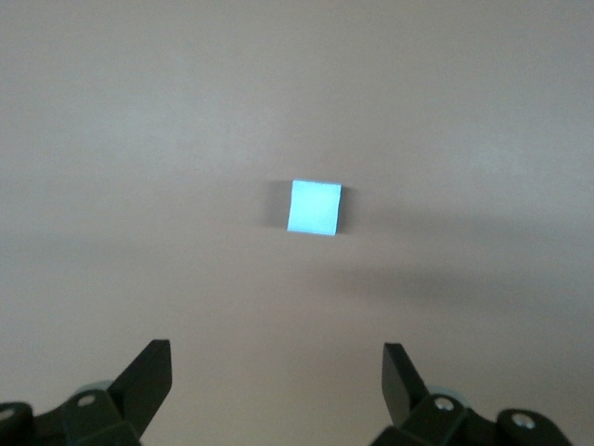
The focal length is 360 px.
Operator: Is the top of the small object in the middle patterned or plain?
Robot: Plain, with no pattern
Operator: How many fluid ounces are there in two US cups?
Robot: There are 16 US fluid ounces in two US cups.
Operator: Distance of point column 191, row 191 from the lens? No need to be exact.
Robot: About 20 inches.
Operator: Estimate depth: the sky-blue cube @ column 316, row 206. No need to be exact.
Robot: Roughly 17 inches from the viewpoint.
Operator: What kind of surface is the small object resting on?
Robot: A plain, smooth greyish-beige surface
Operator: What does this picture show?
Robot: A small light-blue block sits alone on a plain greyish-beige surface, with two black gripper fingers visible at the bottom of the view.
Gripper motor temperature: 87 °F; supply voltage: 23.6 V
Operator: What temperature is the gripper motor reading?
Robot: The gripper motor temperature is 87 °F.
